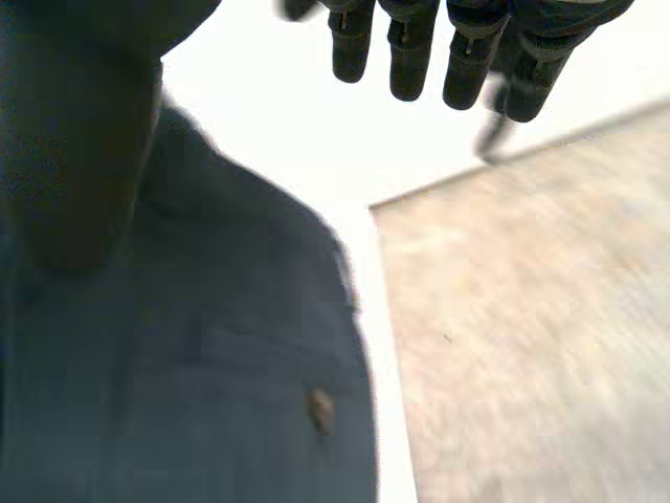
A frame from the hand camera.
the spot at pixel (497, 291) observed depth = 723 millimetres
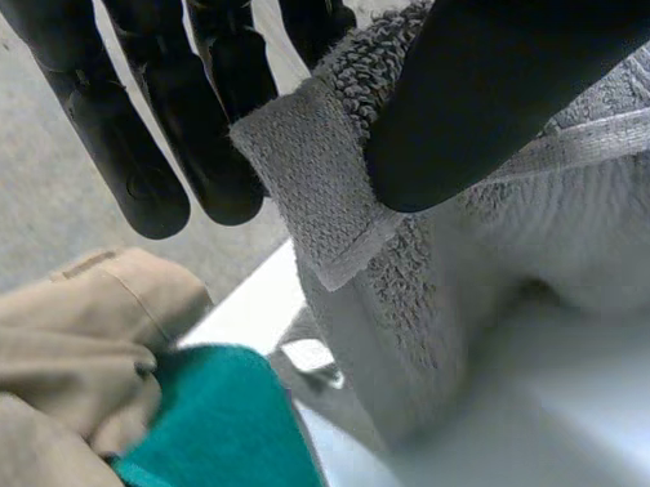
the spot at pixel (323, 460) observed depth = 266 millimetres
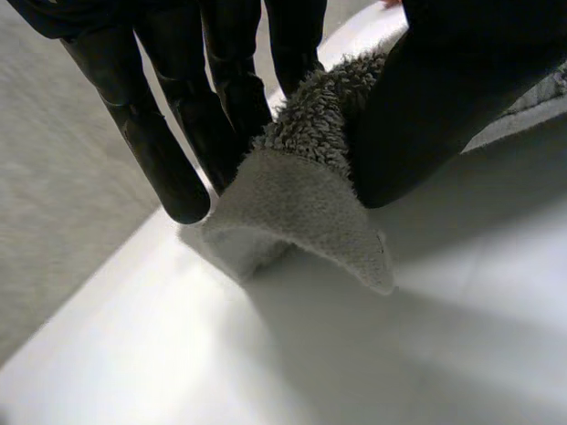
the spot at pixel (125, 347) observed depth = 290 millimetres
